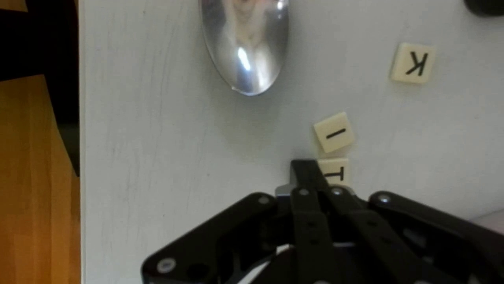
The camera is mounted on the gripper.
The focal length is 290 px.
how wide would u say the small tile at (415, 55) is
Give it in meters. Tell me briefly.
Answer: 0.020 m
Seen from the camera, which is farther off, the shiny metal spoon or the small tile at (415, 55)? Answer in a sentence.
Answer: I'd go with the small tile.
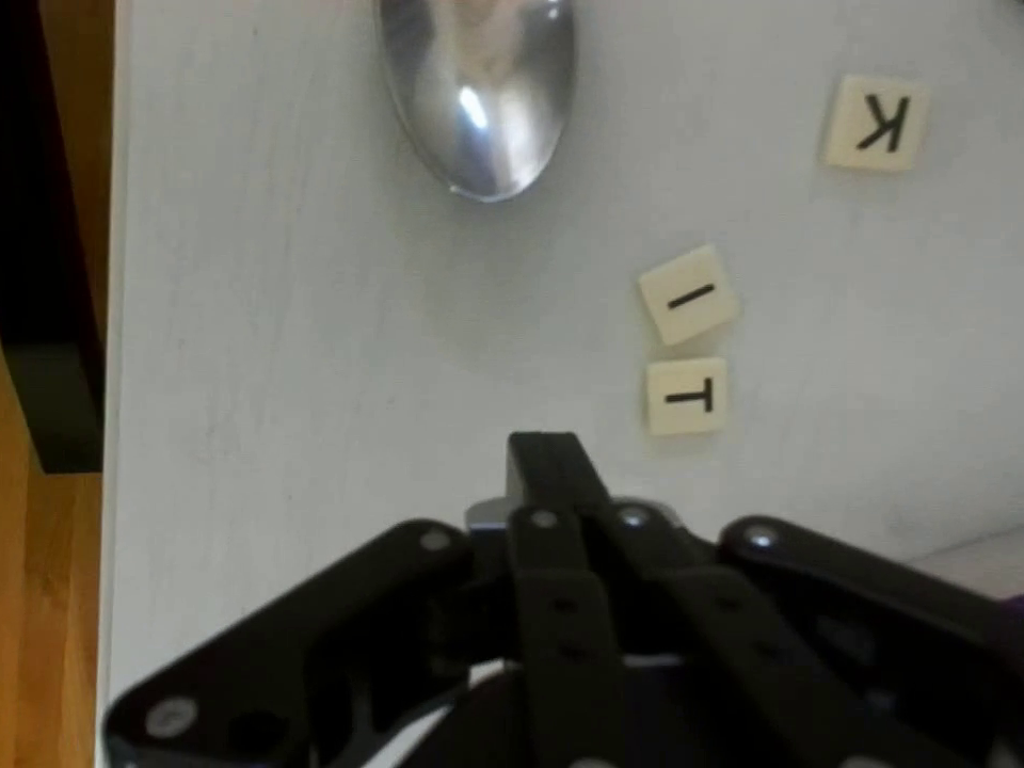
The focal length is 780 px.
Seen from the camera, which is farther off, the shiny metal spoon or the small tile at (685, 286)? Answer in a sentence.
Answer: I'd go with the small tile.
